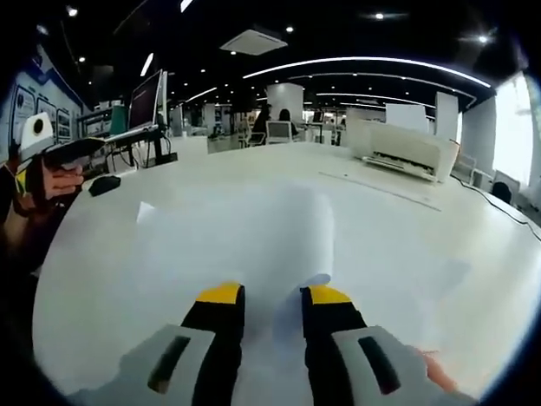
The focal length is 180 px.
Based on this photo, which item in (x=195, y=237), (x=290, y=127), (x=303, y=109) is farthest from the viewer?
(x=303, y=109)

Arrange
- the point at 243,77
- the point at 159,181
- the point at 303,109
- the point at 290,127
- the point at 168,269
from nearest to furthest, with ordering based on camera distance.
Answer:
the point at 168,269 < the point at 159,181 < the point at 290,127 < the point at 243,77 < the point at 303,109

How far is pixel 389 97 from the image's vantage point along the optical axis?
4123 mm

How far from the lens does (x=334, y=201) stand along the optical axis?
0.27 meters

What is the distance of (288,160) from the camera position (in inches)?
21.05

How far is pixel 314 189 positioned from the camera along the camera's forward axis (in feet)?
1.02

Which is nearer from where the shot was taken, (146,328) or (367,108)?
(146,328)

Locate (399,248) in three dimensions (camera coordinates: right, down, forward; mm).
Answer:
(139, 49, 157)

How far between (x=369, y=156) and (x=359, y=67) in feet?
16.30

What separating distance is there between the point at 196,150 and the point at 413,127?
2015mm

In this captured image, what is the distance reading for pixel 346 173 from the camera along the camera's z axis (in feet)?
1.38

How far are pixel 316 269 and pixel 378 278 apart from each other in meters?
0.06

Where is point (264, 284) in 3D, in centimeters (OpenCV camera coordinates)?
(-0.4, 6.1, 12.8)

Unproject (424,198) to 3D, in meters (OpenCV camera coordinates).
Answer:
(0.325, -0.011, 0.284)

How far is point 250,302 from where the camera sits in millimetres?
112

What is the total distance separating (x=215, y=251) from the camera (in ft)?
0.53

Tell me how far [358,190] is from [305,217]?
0.515 ft

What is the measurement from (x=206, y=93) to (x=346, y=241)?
19.041 ft

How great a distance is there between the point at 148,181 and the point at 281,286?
0.41 meters

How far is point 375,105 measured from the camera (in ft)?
14.44

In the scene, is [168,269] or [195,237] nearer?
[168,269]

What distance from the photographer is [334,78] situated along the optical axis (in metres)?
4.37

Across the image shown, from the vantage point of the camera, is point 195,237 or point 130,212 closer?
point 195,237
